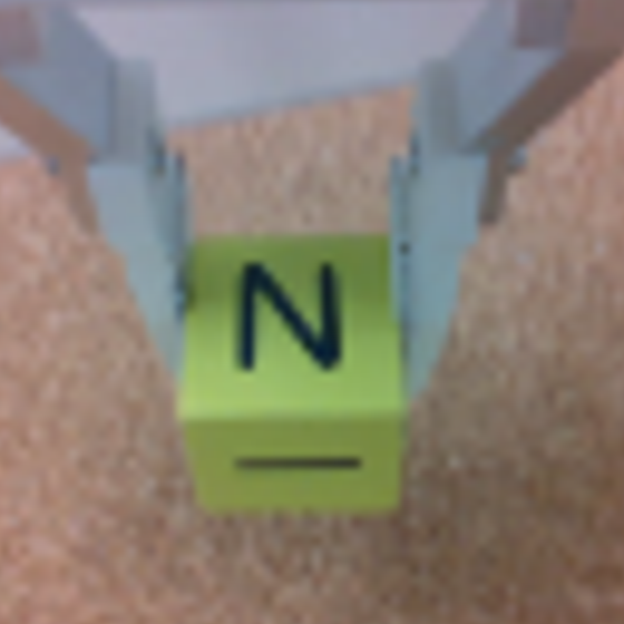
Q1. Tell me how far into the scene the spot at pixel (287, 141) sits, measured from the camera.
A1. Its depth is about 34.3 centimetres.

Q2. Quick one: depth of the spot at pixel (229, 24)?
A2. Estimated at 32.7 centimetres.

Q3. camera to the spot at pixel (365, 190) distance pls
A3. The depth is 33.1 centimetres.

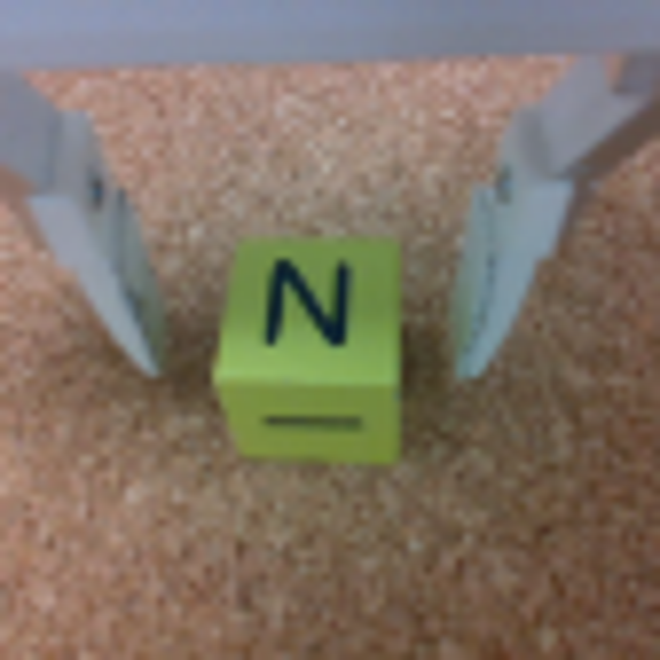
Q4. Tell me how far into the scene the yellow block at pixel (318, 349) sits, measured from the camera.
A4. Its depth is about 16.8 centimetres.

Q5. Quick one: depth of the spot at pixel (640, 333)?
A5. Estimated at 19.1 centimetres.

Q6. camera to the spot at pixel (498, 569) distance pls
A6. The depth is 16.4 centimetres.

